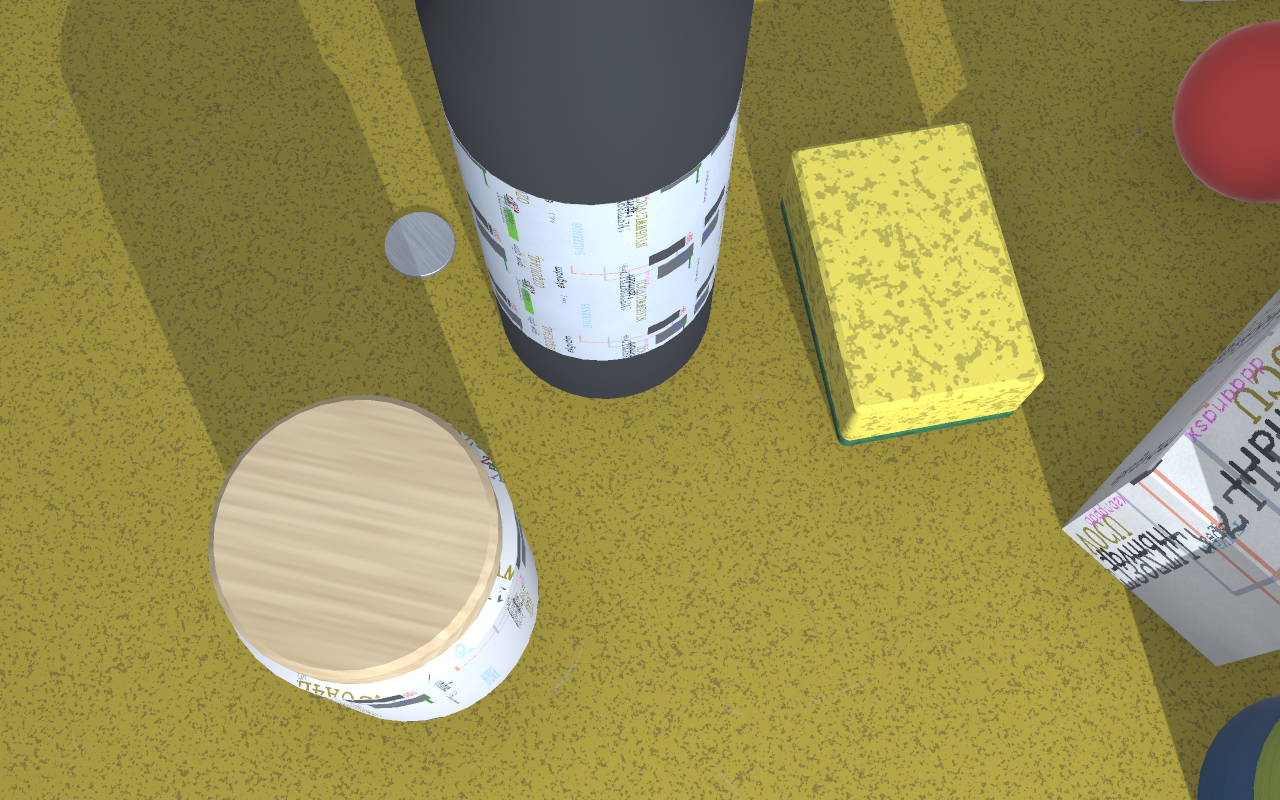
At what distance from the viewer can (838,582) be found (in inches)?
17.04

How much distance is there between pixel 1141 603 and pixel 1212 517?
0.079 metres

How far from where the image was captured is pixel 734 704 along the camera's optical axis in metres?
0.420

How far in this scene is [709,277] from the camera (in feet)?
1.329

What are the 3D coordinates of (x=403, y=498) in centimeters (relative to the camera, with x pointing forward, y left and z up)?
(33.4, 6.1, -2.5)

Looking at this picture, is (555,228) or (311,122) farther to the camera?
(311,122)

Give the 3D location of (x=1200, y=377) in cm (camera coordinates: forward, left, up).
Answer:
(45.1, -19.6, 0.8)

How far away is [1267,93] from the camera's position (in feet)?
1.405

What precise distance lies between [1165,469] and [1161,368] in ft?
0.341

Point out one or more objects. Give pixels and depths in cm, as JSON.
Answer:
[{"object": "coin", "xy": [419, 244], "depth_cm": 46.9}]

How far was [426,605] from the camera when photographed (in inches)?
12.79

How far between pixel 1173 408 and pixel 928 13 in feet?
0.585

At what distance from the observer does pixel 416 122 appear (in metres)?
0.487

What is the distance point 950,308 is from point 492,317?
159 millimetres

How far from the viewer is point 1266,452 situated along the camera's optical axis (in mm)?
366

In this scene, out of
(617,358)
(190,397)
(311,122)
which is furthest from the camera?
(311,122)

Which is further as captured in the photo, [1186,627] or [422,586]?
[1186,627]

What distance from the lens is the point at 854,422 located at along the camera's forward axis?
16.59 inches
